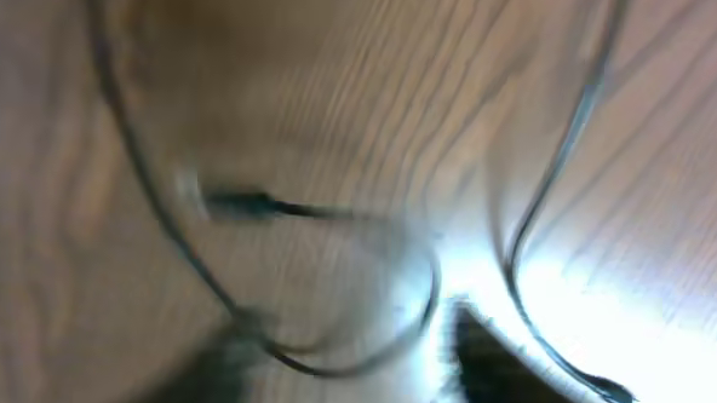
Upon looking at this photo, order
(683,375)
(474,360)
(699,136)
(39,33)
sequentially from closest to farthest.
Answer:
(474,360)
(39,33)
(699,136)
(683,375)

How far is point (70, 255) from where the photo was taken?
0.719 feet

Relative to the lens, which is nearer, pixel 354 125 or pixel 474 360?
pixel 474 360

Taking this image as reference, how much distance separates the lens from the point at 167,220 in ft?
0.713

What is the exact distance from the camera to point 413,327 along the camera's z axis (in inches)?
9.19

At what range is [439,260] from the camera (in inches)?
8.92

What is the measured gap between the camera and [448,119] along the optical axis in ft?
0.697

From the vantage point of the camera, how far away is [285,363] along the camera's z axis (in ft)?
0.773

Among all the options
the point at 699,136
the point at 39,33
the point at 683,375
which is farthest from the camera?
the point at 683,375

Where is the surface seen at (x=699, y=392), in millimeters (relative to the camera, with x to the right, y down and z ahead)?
(211, 119, 247)

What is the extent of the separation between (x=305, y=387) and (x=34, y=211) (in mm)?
187

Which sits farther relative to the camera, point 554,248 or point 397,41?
point 554,248

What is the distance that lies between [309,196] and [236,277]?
6.4cm

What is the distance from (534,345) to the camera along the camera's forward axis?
0.238m

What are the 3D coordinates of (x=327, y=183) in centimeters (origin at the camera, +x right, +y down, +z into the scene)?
(-1.7, -1.0, 21.7)

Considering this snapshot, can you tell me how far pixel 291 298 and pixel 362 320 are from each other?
0.144 ft

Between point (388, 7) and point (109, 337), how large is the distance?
0.245m

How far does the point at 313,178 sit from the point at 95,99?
4.85 inches

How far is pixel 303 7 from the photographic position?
0.200 metres

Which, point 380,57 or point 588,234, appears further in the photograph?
point 588,234

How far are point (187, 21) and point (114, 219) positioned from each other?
0.115 metres

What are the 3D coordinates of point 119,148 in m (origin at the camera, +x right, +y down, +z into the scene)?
(-0.130, -0.029, 0.209)

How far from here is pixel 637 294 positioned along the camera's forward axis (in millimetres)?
234
